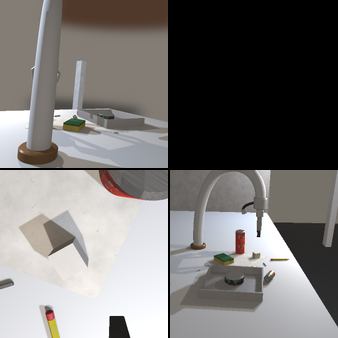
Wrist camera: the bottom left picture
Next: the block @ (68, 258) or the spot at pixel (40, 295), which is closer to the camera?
block @ (68, 258)
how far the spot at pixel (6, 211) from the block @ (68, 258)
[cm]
9.2
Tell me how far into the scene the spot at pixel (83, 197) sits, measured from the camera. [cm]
23.0
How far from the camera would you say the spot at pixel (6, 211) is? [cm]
24.0
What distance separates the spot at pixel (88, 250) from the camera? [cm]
24.7
